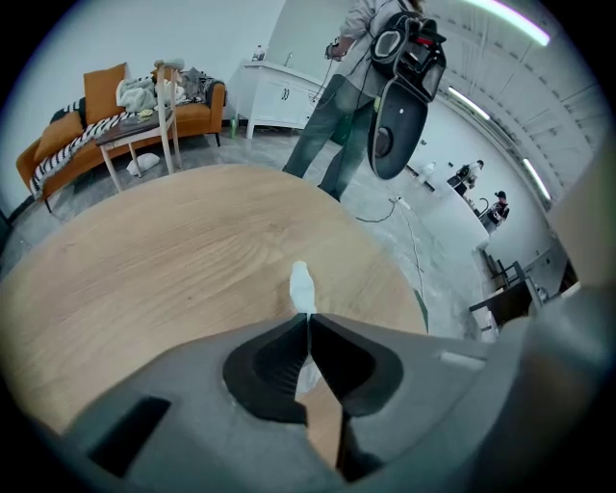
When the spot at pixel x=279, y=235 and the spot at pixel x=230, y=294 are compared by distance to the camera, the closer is the spot at pixel x=230, y=294.
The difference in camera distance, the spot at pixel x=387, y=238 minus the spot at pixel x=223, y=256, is 0.948 m.
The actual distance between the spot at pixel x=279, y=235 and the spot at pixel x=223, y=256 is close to 0.072 m.
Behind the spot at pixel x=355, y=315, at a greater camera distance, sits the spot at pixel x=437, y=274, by 0.940 m.
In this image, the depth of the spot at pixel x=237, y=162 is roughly 1.013 m.
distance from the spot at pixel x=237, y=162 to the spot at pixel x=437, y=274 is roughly 2.038 m
